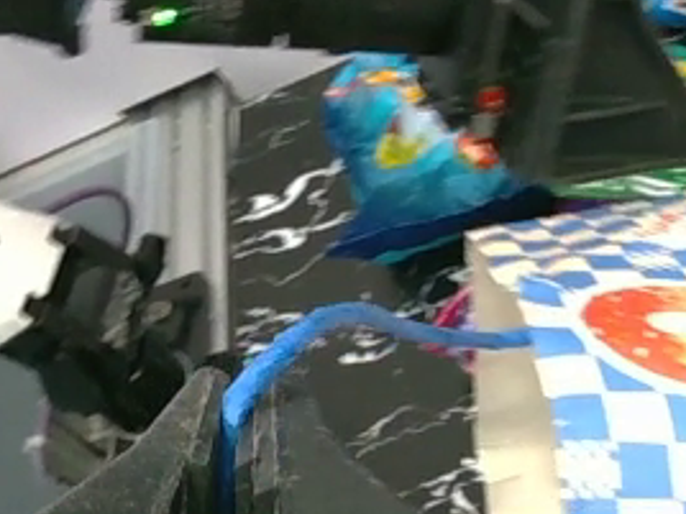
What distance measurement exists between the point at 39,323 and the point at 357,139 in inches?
9.08

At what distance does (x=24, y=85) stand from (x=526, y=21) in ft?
2.00

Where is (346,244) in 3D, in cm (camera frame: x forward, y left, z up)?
(60.3, -0.2, 0.8)

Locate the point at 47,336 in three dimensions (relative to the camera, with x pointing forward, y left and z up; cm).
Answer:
(52.6, 15.7, -4.2)

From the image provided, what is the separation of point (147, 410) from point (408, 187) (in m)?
0.20

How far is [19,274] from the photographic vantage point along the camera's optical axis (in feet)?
1.71

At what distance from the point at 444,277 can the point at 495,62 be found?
29.6 cm

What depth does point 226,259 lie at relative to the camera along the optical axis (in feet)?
2.33

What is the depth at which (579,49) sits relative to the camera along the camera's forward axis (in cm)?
30.7

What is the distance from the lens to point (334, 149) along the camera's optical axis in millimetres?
728

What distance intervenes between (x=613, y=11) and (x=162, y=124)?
0.58 meters

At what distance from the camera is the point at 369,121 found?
24.88 inches

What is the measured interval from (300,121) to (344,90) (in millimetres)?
114

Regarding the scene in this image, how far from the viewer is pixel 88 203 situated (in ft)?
2.70

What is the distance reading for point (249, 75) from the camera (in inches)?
32.54

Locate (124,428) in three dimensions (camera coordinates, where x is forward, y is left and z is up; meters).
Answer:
(0.606, 0.134, -0.104)

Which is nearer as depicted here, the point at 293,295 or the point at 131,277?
the point at 131,277

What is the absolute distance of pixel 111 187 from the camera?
0.82m

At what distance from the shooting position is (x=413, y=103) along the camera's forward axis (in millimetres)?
634
